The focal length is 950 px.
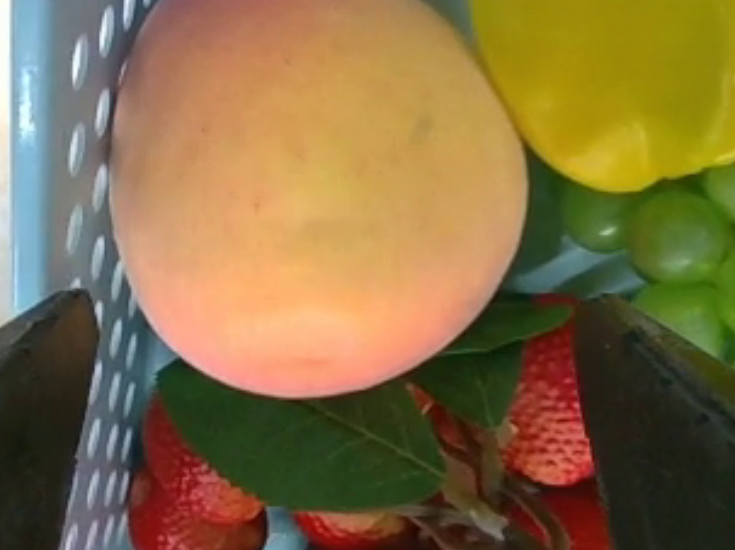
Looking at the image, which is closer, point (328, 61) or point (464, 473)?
point (328, 61)

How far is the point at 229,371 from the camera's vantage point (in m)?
0.162

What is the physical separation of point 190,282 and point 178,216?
1.1 cm

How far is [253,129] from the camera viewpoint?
0.142m

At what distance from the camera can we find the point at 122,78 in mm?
162

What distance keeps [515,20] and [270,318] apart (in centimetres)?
6.5

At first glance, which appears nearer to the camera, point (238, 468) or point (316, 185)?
point (316, 185)

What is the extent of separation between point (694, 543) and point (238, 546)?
0.491ft

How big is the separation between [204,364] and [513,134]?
0.219 feet

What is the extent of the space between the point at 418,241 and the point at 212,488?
0.092 meters

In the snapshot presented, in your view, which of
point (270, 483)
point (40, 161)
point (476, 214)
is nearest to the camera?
point (40, 161)

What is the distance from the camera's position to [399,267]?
14.9cm

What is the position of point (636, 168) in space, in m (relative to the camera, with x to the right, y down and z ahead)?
(0.048, -0.019, 0.171)

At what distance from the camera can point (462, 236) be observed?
0.506ft

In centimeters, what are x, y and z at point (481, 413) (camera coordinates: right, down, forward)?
(2.2, 2.6, 18.5)

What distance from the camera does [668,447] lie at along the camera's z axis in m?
0.110

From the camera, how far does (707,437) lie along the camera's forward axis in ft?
0.323

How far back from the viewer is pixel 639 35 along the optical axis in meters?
0.158

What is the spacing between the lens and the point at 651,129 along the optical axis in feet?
0.545

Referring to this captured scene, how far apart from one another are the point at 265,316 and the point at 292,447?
4.3 cm

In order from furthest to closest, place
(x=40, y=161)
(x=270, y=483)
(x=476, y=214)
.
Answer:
(x=270, y=483)
(x=476, y=214)
(x=40, y=161)

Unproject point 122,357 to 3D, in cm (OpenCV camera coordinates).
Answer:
(-5.5, 1.8, 21.4)
